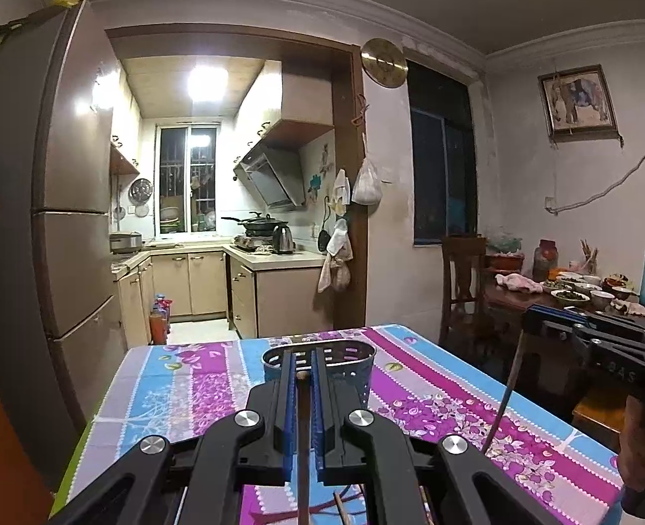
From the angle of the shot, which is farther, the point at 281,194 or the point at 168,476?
the point at 281,194

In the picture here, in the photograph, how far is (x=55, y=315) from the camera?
0.579 metres

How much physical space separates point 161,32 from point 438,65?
1.926 meters

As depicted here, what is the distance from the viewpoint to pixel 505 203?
2.166 m

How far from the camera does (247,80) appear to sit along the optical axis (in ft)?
7.740

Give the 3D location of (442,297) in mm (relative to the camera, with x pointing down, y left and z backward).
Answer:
(239, -851, -2055)

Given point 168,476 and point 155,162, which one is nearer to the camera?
point 168,476

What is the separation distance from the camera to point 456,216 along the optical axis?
2193mm

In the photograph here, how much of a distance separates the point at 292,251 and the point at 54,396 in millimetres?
1847

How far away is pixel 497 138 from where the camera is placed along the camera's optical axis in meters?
2.139

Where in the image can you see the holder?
[354, 374]

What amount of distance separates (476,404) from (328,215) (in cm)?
166.9

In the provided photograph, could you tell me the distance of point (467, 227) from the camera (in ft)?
7.492

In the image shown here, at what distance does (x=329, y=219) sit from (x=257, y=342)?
1330 mm

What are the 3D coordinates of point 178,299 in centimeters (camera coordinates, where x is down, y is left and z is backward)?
(37.2, 147.6, -290.8)

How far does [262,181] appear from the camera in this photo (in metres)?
2.737

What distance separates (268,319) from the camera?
1.834 m

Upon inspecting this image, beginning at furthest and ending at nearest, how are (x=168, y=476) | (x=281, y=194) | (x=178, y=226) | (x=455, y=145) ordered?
(x=178, y=226), (x=281, y=194), (x=455, y=145), (x=168, y=476)
